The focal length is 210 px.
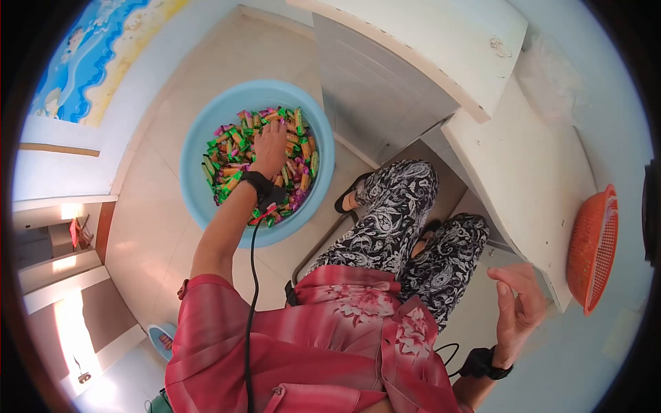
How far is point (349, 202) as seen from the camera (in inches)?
32.67

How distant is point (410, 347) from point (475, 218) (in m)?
0.410

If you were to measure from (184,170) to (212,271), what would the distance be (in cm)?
39.2

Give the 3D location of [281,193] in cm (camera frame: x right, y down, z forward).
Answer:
(-12.0, -4.2, 44.3)

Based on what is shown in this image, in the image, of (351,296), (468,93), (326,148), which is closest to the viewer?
(468,93)

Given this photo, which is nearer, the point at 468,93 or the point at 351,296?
the point at 468,93

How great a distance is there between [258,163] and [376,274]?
34.4cm

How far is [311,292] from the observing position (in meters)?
0.425

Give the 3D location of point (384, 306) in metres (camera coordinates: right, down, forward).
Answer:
(0.095, 0.186, 0.391)

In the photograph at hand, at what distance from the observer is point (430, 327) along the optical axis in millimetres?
430

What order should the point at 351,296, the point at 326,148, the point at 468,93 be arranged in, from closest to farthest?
the point at 468,93 < the point at 351,296 < the point at 326,148

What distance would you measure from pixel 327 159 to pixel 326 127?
81mm

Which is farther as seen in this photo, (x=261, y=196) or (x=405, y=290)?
(x=405, y=290)

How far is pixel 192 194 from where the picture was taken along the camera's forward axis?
50.1cm

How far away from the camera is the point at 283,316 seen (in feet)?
0.861

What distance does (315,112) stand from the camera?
1.582 feet

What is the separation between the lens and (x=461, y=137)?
279mm

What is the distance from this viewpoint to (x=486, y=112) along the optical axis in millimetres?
181

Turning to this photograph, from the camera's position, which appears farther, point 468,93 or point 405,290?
point 405,290

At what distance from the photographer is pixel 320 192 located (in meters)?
0.500

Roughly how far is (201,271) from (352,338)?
0.814ft

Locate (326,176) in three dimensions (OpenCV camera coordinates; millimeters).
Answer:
(-25, -87, 493)

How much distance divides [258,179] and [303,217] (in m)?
0.151
